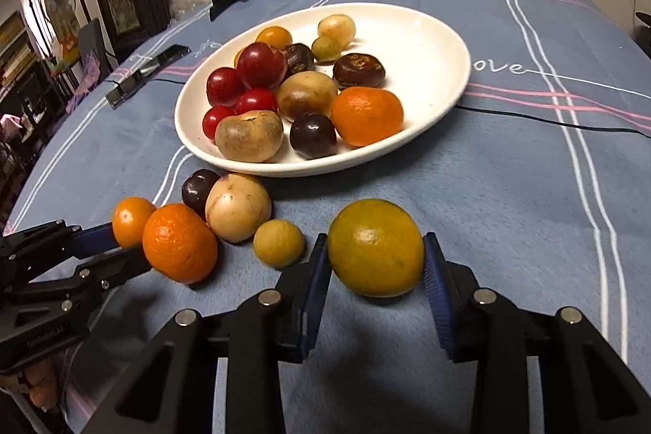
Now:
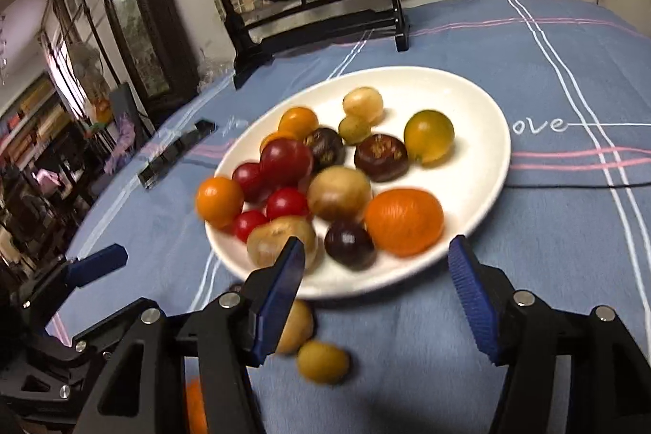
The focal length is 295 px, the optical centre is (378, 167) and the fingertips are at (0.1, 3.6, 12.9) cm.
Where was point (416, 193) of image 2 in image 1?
[381, 92]
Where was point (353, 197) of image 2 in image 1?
[322, 93]
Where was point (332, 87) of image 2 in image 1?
[309, 15]
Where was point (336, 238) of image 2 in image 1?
[302, 127]
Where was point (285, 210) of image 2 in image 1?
[255, 105]
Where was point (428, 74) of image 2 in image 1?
[401, 11]
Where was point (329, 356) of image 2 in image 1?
[286, 231]
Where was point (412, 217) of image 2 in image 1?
[376, 108]
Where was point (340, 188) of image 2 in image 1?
[310, 86]
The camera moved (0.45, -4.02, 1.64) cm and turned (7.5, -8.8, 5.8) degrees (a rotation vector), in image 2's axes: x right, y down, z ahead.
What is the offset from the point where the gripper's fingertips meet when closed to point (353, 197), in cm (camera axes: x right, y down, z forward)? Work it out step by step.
In image 1: (322, 93)
Lens distortion: small
With the camera's turn undone = (322, 93) rotated by (-7.5, 8.8, -5.8) degrees = (364, 137)
Shift in y = 137 - 197 = -60 px
Pixels from centre = 137 - 167 = -30 px
Depth = (focal length × move down - pixels from centre × move ahead) / shift = (295 × (-4.02) - (-30) × 1.64) / (-60) = (-1185.9 - (-49.2)) / (-60) = -1136.7 / (-60) = 18.9 cm
Right of the camera = (x - centre x) × depth / focal length = (353 - 378) × 18.9 / 295 = -1.6 cm
Down from the camera = (y - centre y) × depth / focal length = (197 - 167) × 18.9 / 295 = 1.9 cm
Offset = (right, down, depth) - fingertips = (-1.6, 1.9, 18.9) - (0.1, 3.6, 12.9) = (-1.7, -1.7, 6.0) cm
Would the fingertips close on that exact spot? no
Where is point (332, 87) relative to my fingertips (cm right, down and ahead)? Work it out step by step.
In image 1: (309, 15)
Lens distortion: too large to triangulate
Depth by eye ≈ 32.5 cm
Right of the camera ≈ -5.2 cm
Down from the camera ≈ -9.0 cm
Offset = (right, down, depth) - fingertips = (-5.2, -9.0, 32.5) - (0.1, 3.6, 12.9) = (-5.3, -12.6, 19.6) cm
Would the fingertips close on that exact spot? no
